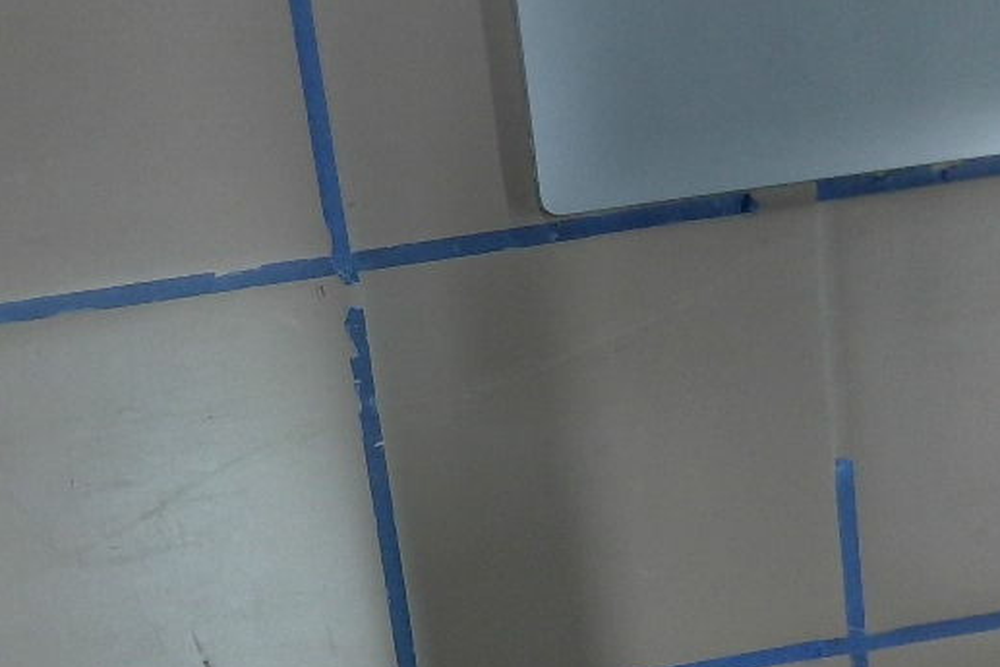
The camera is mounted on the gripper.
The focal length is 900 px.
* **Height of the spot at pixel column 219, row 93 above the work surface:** 0 cm
